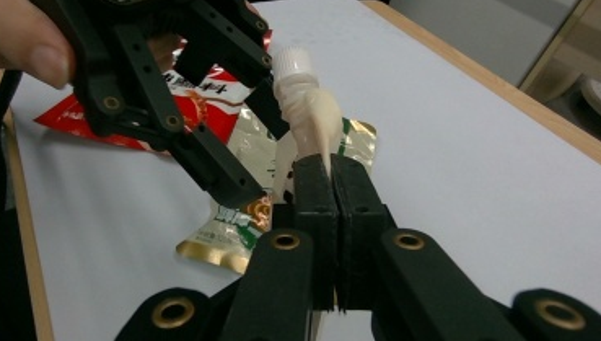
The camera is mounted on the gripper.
**Camera distance of the spot at pixel column 320, row 255?
A: 0.08 metres B: 0.04 metres C: 0.02 metres D: 0.16 metres**
A

**Could you tell me how far apart the spot at pixel column 106, row 167 and the spot at pixel column 502, row 139 really are?
A: 0.78 metres B: 0.19 metres C: 0.39 metres**
C

**is the spot at pixel column 378, row 330 further away than 0.031 metres from cam
A: Yes B: No**
A

**Need depth of the spot at pixel column 199, row 191 from the camera.
A: 0.28 metres B: 0.17 metres**
A

**between the spot at pixel column 106, row 167 and the spot at pixel column 65, row 69 which is further from camera
A: the spot at pixel column 65, row 69 B: the spot at pixel column 106, row 167**
B

**what's the real distance the spot at pixel column 65, row 69 to the spot at pixel column 199, row 191
A: 0.29 metres B: 0.16 metres**
B

**Are the camera and the spot at pixel column 513, row 155 separated by more than 0.9 metres?
A: No B: Yes**
A

